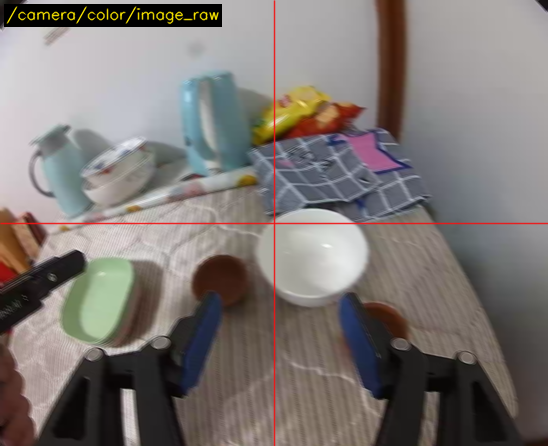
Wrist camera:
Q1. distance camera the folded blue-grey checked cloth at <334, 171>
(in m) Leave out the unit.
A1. 0.38

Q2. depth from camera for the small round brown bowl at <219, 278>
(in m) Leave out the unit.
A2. 0.29

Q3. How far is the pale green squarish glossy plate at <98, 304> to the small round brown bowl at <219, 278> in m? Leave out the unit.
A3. 0.21

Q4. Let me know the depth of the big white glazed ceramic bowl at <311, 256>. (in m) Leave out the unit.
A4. 0.30

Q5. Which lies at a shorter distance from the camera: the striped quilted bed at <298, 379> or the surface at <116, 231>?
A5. striped quilted bed at <298, 379>

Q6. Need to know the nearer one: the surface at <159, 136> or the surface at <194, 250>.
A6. surface at <194, 250>

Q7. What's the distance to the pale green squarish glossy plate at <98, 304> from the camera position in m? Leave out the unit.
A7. 0.28

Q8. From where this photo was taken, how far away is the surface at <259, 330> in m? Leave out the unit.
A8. 0.25

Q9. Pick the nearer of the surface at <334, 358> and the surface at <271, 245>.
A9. surface at <334, 358>

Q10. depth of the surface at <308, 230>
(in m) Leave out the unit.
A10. 0.30

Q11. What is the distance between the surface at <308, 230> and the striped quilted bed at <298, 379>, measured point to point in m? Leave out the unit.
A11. 0.18

